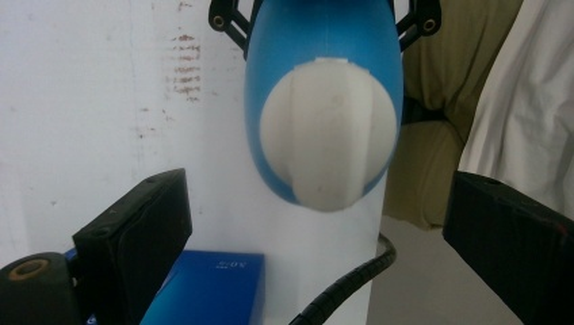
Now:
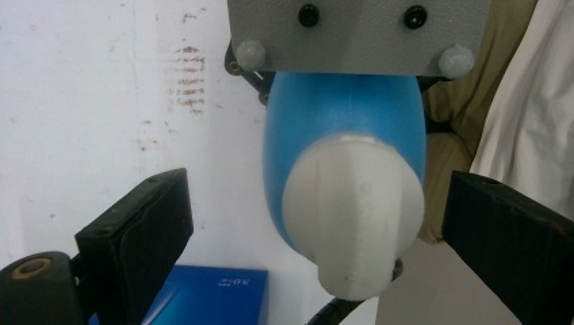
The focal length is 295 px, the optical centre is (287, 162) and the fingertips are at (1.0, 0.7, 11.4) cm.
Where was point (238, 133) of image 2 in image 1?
[234, 120]
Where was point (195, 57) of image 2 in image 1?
[191, 45]
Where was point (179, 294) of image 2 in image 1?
[177, 276]
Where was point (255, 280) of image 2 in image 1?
[251, 264]
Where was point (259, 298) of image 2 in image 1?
[255, 281]
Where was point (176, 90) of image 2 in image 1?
[173, 77]
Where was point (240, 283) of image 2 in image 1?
[237, 266]
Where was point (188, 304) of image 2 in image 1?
[187, 285]
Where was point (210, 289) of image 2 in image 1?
[207, 271]
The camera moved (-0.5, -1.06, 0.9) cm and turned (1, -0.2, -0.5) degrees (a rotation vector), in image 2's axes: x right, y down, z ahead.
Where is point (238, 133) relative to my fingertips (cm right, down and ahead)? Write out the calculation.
Same point in image 1: (234, 120)
Lens distortion: small
Without the rotation = (234, 120) rotated by (-1, 0.2, 0.5) degrees = (236, 125)
Parallax in y = 125 - 133 = -8 px, too small to triangulate
Depth ~ 33.1 cm
Right of the camera = (x - centre x) * depth / focal length = (238 - 287) * 33.1 / 295 = -5.5 cm
Down from the camera = (y - centre y) * depth / focal length = (133 - 162) * 33.1 / 295 = -3.3 cm
From the fingertips = (right, down, depth) - fingertips = (-5.5, -3.3, 33.1) - (1.0, 0.7, 11.4) = (-6.5, -4.0, 21.7) cm
Between the fingers? no
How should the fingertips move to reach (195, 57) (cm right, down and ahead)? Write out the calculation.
Same point in image 1: (191, 45)
Lens distortion: small
Without the rotation = (191, 45) rotated by (-1, 0.2, 0.5) degrees = (194, 50)
Parallax in y = 50 - 57 = -7 px, too small to triangulate
Depth ~ 31.7 cm
Right of the camera = (x - centre x) * depth / focal length = (195 - 287) * 31.7 / 295 = -9.9 cm
Down from the camera = (y - centre y) * depth / focal length = (57 - 162) * 31.7 / 295 = -11.3 cm
From the fingertips = (right, down, depth) - fingertips = (-9.9, -11.3, 31.7) - (1.0, 0.7, 11.4) = (-10.9, -12.0, 20.3) cm
Between the fingers? no
